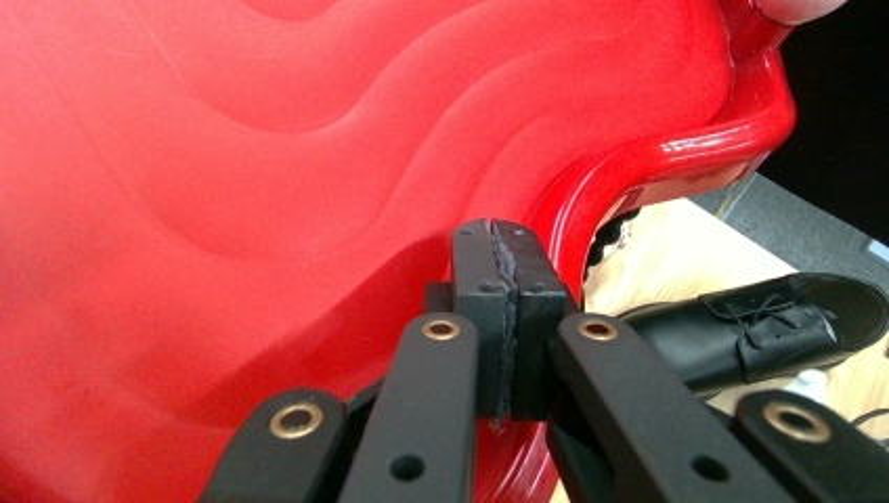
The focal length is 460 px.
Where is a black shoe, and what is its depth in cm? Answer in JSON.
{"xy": [743, 336], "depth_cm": 39.8}
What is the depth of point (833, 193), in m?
1.27
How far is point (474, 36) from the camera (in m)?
0.15
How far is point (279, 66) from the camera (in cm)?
12.1
